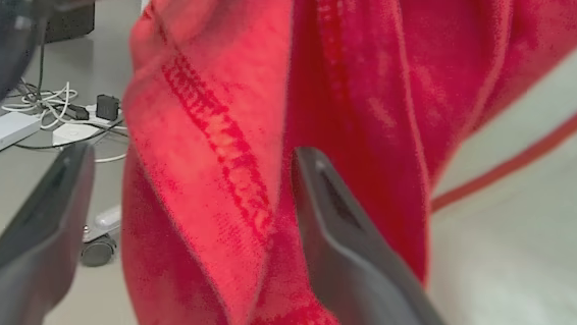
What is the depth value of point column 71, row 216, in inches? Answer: Roughly 3.4 in from the viewpoint.
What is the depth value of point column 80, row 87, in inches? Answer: Roughly 62.6 in from the viewpoint.
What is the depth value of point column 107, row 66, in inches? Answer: Roughly 71.1 in from the viewpoint.
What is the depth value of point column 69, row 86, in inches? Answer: Roughly 61.4 in from the viewpoint.
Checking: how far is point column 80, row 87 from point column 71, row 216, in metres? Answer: Estimated: 1.666 m.
